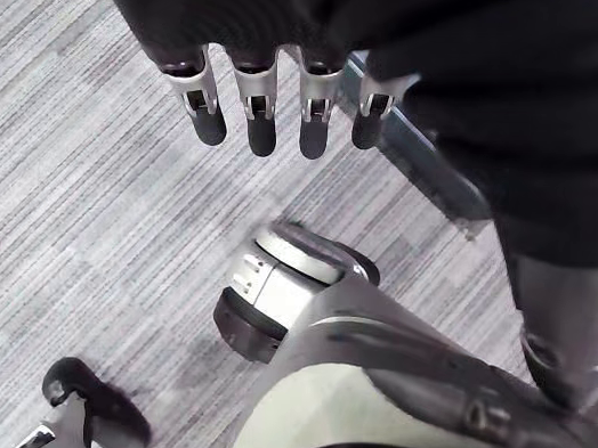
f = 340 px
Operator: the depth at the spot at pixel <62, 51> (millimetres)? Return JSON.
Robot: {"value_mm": 539}
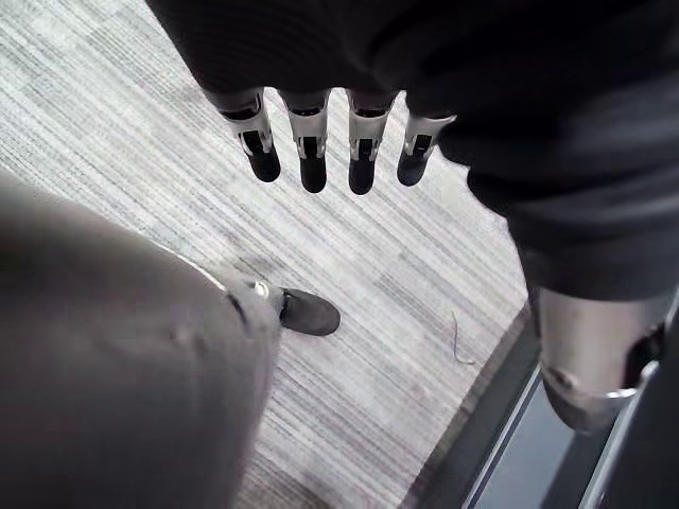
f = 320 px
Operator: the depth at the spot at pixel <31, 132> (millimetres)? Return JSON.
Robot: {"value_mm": 510}
